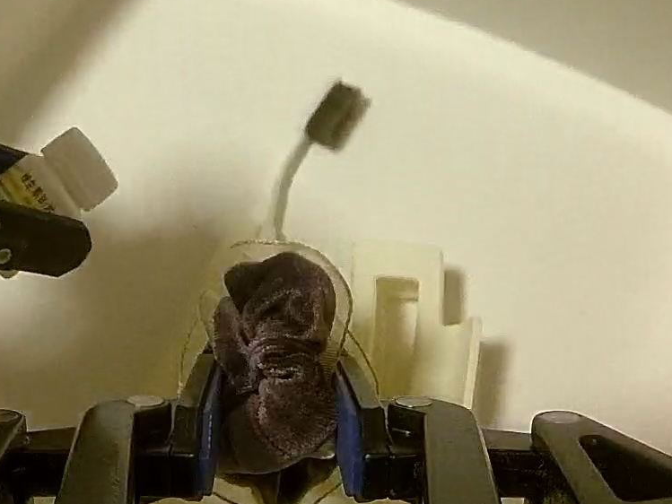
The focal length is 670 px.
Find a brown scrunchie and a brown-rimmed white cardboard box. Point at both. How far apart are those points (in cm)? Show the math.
Brown scrunchie: at (274, 314), depth ≈ 13.1 cm
Brown-rimmed white cardboard box: at (638, 112), depth ≈ 25.8 cm
Gap in the image plane ≈ 16.9 cm
Depth gap = 25.8 − 13.1 = 12.7 cm
Distance = √(gap in the image plane² + depth gap²) = √(16.9² + 12.7²) = 21.1 cm
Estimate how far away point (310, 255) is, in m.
0.134
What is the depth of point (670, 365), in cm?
21.8
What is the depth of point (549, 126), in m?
0.263
